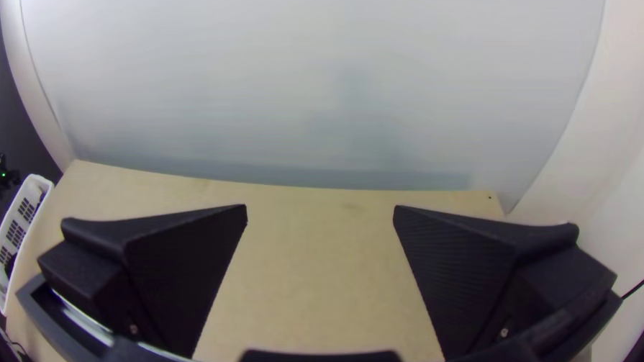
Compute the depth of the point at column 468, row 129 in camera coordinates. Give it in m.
The point at column 468, row 129 sits about 0.48 metres away.
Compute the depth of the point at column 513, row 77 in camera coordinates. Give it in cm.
I'd say 36 centimetres.
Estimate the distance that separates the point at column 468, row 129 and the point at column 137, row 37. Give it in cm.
Approximately 77 centimetres.
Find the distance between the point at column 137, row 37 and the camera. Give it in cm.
The camera is 35 centimetres from the point at column 137, row 37.
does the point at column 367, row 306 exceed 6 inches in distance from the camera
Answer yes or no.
Yes
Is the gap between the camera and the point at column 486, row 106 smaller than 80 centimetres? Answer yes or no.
Yes
